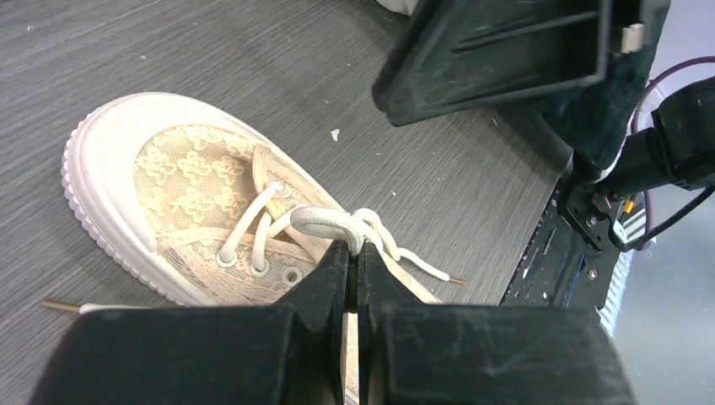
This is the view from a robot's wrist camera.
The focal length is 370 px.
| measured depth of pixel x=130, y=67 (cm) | 21.6 |
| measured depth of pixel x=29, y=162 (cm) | 18.0 |
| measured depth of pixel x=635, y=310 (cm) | 38.5 |
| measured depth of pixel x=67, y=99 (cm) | 19.5 |
